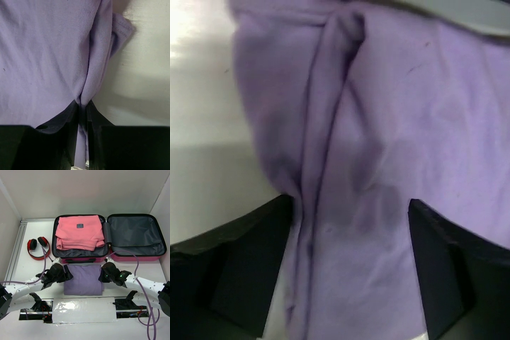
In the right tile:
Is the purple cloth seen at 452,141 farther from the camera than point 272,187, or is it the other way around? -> The purple cloth seen at 452,141.
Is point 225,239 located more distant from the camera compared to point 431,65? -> No.
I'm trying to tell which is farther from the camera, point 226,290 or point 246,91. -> Point 246,91.
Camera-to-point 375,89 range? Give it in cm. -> 14.9 cm.
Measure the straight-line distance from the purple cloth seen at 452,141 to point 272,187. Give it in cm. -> 12.0 cm.
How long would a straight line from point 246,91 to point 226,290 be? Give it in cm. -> 8.5 cm.
